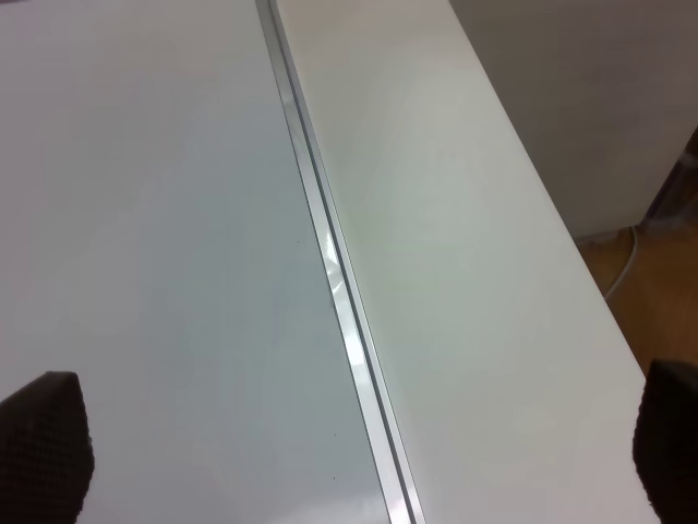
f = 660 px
is pixel 113,488 nearer to camera compared to pixel 529,187
Yes
Compared with pixel 579,179, is pixel 602,407 closer to the camera?
Yes
What is the depth value of pixel 563,349, in mm?
398
In this picture, how far from the camera is pixel 176,488, in mm?
341
I need to know if pixel 141,212 is closer than 800 mm to the camera.
Yes
Estimate how far pixel 141,212 lies from pixel 113,488 in the physical scene. Measure in mm.
186
